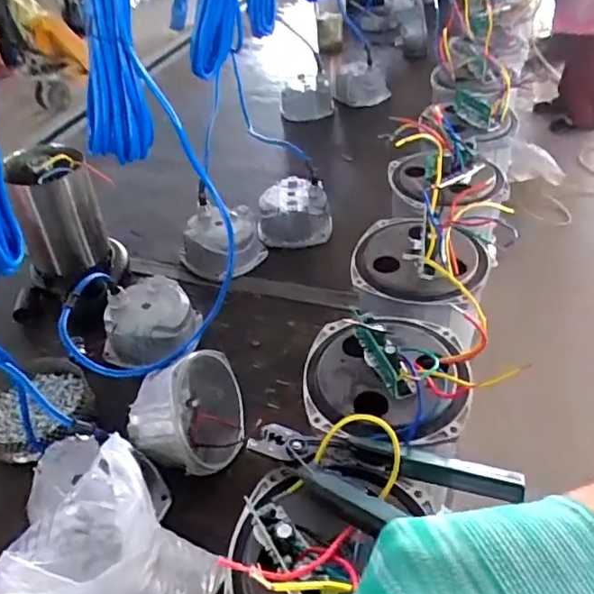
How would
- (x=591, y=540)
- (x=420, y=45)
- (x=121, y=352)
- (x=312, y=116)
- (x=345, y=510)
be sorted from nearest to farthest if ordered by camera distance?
(x=591, y=540)
(x=345, y=510)
(x=121, y=352)
(x=312, y=116)
(x=420, y=45)

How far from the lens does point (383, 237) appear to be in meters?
0.611

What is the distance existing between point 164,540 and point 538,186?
2308 millimetres

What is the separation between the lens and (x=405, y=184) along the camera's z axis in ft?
2.235

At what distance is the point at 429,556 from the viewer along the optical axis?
224 mm

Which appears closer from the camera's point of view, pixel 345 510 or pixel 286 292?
pixel 345 510

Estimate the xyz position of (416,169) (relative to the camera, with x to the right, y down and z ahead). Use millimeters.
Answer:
(147, -156, 697)

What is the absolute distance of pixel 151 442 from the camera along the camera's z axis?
60.8cm

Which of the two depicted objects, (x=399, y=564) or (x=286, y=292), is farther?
(x=286, y=292)

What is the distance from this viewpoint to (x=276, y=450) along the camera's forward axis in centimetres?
39.9

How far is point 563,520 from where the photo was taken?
0.235 metres

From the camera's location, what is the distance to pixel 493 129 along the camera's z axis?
2.498 ft

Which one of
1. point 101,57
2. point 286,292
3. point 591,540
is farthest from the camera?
point 286,292

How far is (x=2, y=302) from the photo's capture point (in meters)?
0.896

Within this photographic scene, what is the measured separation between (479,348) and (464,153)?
1.052 ft

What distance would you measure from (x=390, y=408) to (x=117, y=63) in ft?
1.500

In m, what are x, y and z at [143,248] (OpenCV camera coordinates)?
(-0.277, -0.088, 1.029)

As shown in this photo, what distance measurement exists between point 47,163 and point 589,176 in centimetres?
238.2

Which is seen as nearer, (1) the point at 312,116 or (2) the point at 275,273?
(2) the point at 275,273

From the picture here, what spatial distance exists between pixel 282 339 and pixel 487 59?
0.528 m

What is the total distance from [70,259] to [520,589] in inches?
33.56

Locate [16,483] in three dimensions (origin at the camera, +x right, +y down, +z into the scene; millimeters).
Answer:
(-329, 219, 671)

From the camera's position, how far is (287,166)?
1203mm
